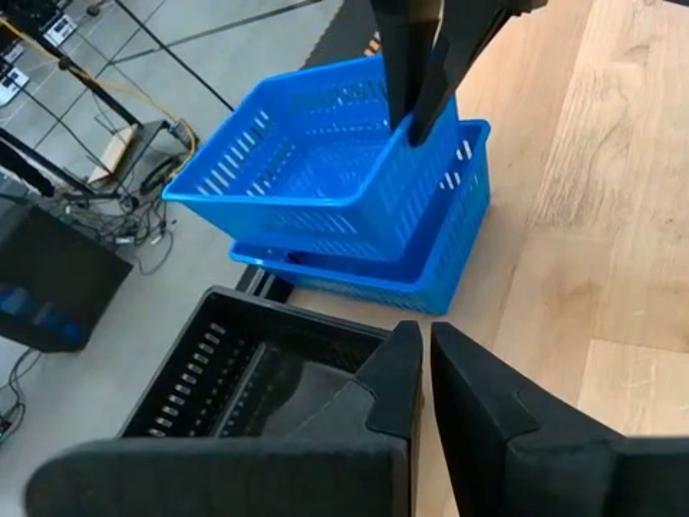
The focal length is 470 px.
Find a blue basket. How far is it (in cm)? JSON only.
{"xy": [303, 181], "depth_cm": 32.4}
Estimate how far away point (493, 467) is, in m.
0.063
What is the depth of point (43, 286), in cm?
183.5
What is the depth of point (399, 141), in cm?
19.8
